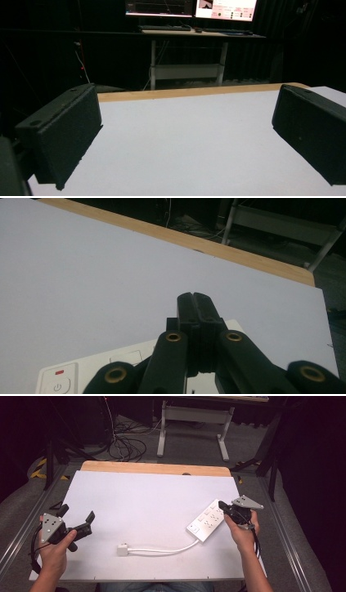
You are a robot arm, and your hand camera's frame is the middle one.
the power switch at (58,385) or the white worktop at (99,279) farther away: the white worktop
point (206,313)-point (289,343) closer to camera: point (206,313)
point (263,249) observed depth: 1865 millimeters
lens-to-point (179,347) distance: 66 millimeters
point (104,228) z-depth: 426 millimeters
